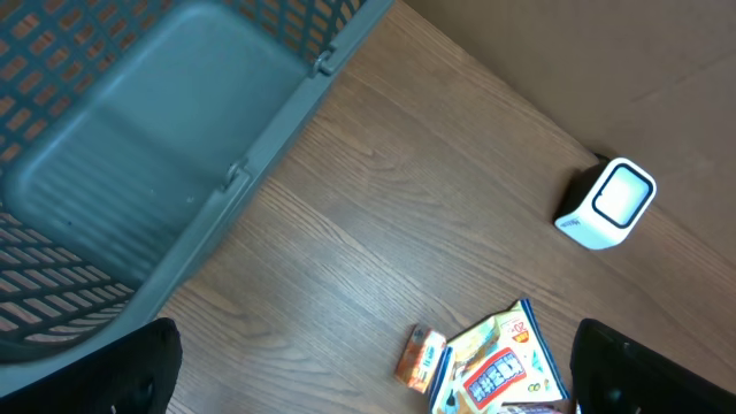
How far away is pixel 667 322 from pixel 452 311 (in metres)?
0.397

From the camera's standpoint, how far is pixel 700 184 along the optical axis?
0.587 metres

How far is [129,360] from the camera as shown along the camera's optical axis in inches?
3.02

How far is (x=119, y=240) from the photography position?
0.431 metres

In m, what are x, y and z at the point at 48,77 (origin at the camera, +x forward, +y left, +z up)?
(0.391, 0.340, 0.138)

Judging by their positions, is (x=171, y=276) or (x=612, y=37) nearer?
(x=171, y=276)

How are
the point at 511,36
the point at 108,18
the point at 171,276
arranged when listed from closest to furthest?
the point at 171,276 → the point at 108,18 → the point at 511,36

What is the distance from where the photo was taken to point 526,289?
1.883ft

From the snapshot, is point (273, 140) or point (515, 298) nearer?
point (273, 140)

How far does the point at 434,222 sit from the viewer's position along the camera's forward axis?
0.559 m

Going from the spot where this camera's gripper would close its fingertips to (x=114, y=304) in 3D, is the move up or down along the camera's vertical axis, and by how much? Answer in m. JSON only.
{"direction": "down", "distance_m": 0.053}

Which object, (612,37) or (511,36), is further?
(511,36)

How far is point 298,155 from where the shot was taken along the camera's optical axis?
1.737ft

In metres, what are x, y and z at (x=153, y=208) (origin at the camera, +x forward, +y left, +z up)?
(0.448, 0.262, 0.000)

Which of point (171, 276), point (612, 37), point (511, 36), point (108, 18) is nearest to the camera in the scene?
point (171, 276)

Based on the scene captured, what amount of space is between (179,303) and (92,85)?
0.283 m

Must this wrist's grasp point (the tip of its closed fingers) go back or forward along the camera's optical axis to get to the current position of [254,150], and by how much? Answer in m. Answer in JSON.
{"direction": "forward", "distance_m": 0.144}

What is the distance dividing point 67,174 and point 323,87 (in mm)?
366

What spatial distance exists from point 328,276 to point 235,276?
0.394 ft

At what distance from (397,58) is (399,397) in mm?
505

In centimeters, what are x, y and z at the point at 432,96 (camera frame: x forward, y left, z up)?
(60.1, -10.1, 18.1)

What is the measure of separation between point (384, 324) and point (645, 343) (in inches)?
17.59

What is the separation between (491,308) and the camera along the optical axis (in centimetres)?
55.4

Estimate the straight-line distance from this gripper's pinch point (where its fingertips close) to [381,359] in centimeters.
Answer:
44.1

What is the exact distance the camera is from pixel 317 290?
1.641 feet

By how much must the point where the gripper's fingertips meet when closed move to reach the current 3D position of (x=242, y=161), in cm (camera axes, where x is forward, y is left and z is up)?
(13.4, 7.8, 6.2)

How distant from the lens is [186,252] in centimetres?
21.4
